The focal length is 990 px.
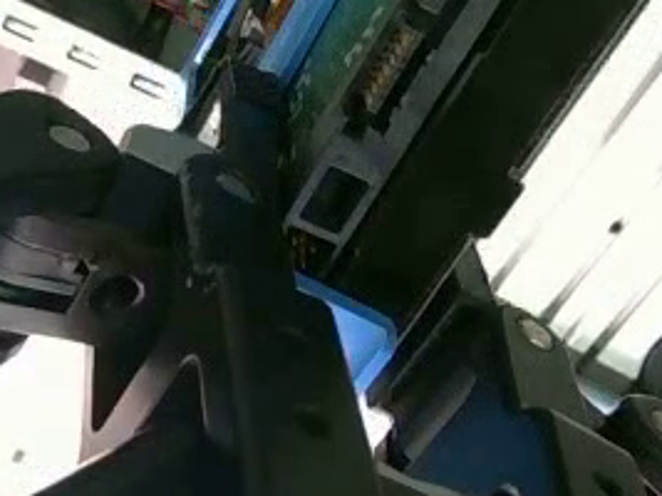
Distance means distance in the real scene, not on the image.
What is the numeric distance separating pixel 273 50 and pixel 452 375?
0.212 ft

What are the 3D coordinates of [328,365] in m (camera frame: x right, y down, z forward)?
(0.000, 0.011, 0.089)

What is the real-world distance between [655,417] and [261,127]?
6.4cm

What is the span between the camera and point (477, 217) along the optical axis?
0.126 meters

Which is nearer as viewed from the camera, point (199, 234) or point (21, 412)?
point (199, 234)

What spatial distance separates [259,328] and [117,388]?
2.5 centimetres

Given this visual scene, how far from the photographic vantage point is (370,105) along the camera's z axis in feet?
0.402

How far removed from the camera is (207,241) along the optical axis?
3.96 inches

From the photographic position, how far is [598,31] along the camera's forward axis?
114mm

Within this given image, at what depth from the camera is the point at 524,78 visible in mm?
117

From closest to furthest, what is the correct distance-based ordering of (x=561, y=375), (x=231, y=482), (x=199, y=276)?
(x=231, y=482), (x=199, y=276), (x=561, y=375)

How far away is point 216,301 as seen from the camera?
0.092 metres

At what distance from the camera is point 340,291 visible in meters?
0.129

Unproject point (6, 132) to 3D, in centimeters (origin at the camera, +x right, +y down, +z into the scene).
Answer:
(-3.4, -1.2, 10.2)

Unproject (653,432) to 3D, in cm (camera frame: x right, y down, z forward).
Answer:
(3.8, 2.2, 12.0)

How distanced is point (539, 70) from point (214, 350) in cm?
5.5

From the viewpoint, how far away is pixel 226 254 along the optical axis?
0.326ft

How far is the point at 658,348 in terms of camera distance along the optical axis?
606 millimetres

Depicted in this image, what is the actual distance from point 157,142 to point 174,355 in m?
0.036

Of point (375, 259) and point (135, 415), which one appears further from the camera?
point (375, 259)

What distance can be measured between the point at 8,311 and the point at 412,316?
0.051 metres

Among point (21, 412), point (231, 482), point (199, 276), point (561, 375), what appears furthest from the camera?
point (21, 412)

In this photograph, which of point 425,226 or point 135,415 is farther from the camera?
point 425,226
